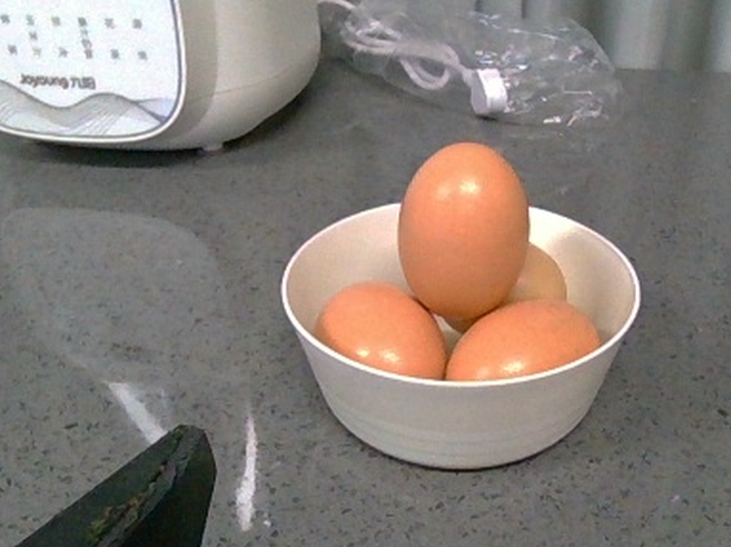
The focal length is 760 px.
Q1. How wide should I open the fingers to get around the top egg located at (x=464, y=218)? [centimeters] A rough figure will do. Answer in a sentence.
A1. Measured across, the top egg located at (x=464, y=218) comes to 4 centimeters.

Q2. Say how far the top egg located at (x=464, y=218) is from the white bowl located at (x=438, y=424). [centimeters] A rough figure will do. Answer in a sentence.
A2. The direct distance between the top egg located at (x=464, y=218) and the white bowl located at (x=438, y=424) works out to 6 centimeters.

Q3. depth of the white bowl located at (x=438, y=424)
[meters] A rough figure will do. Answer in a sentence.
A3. The white bowl located at (x=438, y=424) appears at a camera distance of 0.22 meters.

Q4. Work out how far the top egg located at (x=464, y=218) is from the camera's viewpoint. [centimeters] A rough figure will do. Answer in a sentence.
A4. The estimated depth of the top egg located at (x=464, y=218) from the camera is 23 centimeters.

